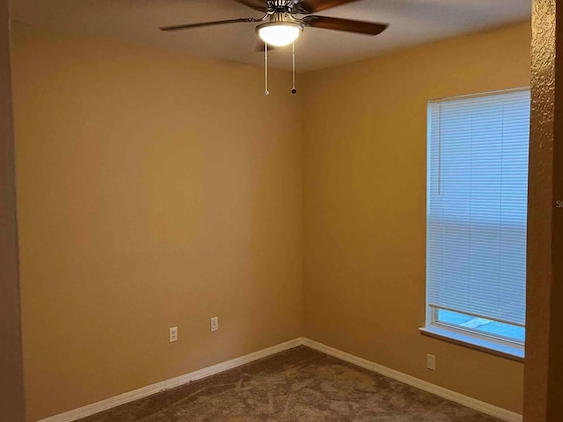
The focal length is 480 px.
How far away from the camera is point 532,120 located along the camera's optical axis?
598 mm

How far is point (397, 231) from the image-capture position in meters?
3.66

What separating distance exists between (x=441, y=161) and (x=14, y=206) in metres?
3.27

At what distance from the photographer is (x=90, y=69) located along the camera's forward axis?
3.10m

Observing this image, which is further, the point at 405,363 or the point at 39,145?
the point at 405,363

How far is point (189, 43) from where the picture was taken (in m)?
3.27

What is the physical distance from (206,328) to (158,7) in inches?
94.1

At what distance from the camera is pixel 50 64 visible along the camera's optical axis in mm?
2924

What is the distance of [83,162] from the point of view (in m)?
3.09

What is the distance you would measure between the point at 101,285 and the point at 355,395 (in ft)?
6.35

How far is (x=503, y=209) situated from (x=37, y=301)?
9.80ft

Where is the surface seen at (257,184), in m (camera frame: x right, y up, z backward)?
(-0.20, 0.23, -4.08)

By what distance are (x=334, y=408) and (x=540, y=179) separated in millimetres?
3020

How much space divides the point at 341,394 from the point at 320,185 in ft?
5.66

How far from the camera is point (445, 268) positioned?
3449mm

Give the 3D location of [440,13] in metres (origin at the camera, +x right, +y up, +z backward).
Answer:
(0.89, 1.10, -2.68)

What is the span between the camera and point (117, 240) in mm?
3282

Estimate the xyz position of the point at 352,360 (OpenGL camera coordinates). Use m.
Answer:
(0.59, -1.25, -4.06)

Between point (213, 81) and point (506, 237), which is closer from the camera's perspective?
point (506, 237)

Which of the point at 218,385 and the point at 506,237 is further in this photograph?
the point at 218,385

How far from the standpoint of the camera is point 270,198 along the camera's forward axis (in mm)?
4189
